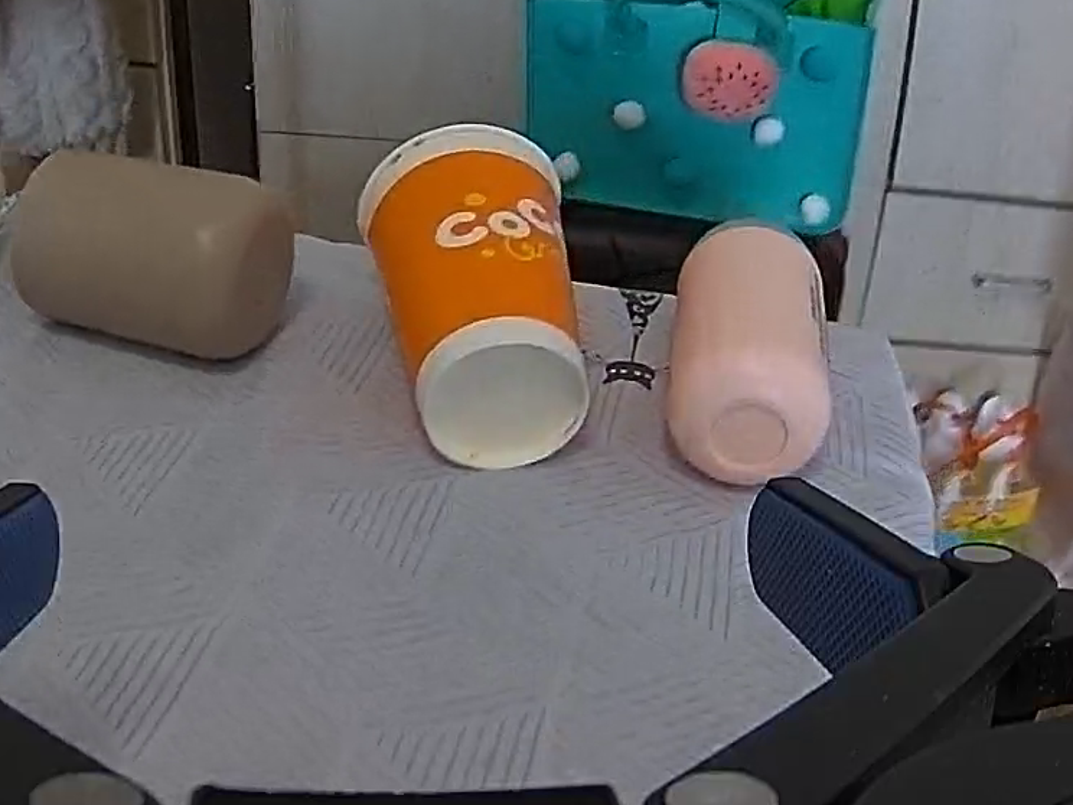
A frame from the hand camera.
Q: If a slot were cut just big enough for the teal bag near (678, 85) to pass through lying flat, could the orange paper cup also pass through it?
A: Yes.
Q: If someone wrote a minus sign in front of their answer for the length of the teal bag near (678, 85) minus the length of the orange paper cup, did they err?
A: Yes.
